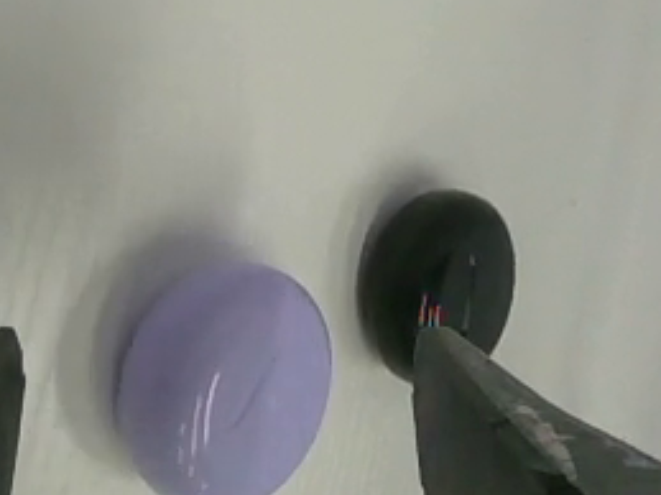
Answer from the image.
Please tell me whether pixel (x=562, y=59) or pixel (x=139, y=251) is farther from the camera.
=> pixel (x=562, y=59)
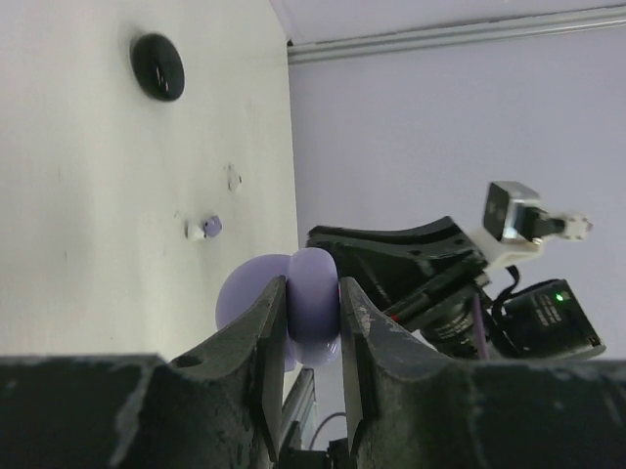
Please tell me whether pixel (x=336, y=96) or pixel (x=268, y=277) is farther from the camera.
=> pixel (x=336, y=96)
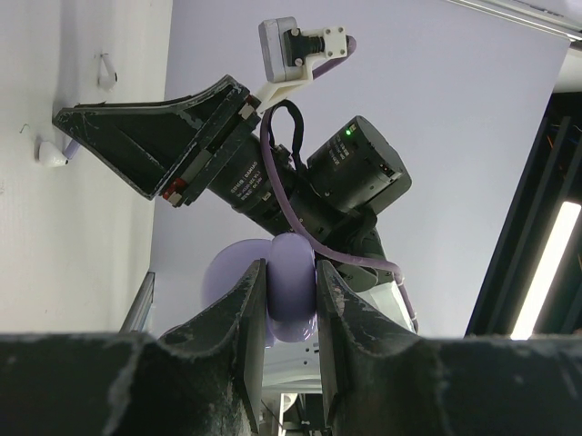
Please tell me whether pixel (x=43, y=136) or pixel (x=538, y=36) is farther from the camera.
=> pixel (x=538, y=36)
